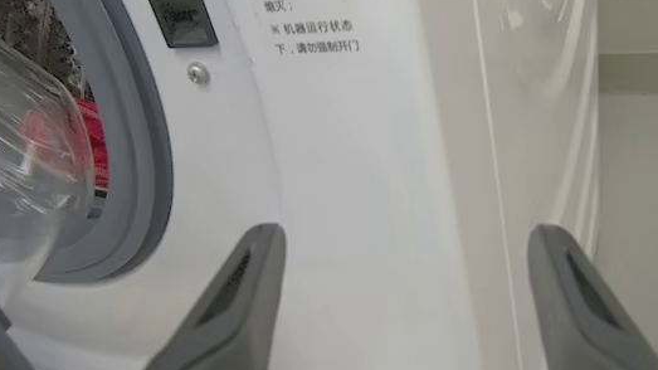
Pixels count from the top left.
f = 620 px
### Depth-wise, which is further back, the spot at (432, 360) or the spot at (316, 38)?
spot at (432, 360)

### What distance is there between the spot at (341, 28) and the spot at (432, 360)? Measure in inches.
6.2

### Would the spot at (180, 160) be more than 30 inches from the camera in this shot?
no

